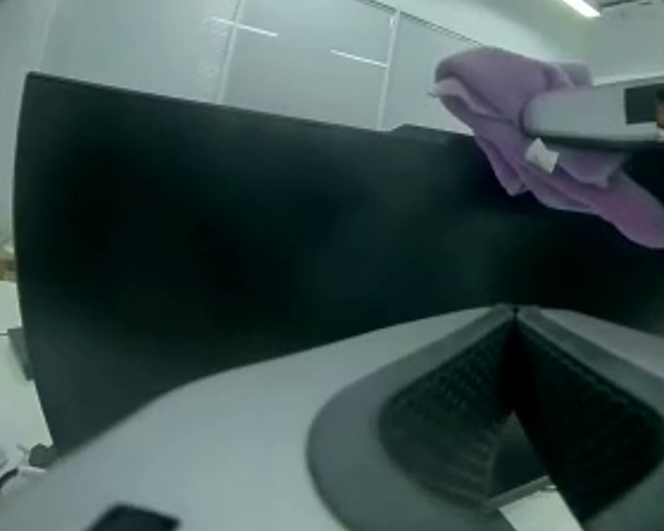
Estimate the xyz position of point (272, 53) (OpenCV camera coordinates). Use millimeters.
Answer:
(-523, -1412, 2405)

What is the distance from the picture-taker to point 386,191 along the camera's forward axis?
0.216 metres

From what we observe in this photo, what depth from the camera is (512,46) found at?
292.2 cm

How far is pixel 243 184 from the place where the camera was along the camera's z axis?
20.8 cm

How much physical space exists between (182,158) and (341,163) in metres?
0.086

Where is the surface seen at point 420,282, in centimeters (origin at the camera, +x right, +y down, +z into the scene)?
(5.4, 1.2, 23.8)

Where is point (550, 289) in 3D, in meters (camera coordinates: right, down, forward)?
(0.164, 0.029, 0.256)

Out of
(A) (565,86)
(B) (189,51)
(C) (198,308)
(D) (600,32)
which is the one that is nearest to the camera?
(A) (565,86)

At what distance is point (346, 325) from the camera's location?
0.789ft

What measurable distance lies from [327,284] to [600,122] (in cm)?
17.8

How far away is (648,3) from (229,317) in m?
5.066

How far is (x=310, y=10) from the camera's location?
234.3 centimetres

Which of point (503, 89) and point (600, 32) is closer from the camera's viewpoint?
point (503, 89)

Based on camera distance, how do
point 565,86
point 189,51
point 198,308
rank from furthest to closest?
1. point 189,51
2. point 198,308
3. point 565,86

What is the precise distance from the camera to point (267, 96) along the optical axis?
250.5 cm

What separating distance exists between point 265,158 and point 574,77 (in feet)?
0.629

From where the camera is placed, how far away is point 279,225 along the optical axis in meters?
0.217

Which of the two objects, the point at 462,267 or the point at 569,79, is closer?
the point at 569,79

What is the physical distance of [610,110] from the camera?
0.395 feet

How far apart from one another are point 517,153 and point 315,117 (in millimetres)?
2682

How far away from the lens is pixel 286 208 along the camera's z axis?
0.214 metres

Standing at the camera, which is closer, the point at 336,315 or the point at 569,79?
the point at 569,79

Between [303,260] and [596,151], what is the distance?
173mm
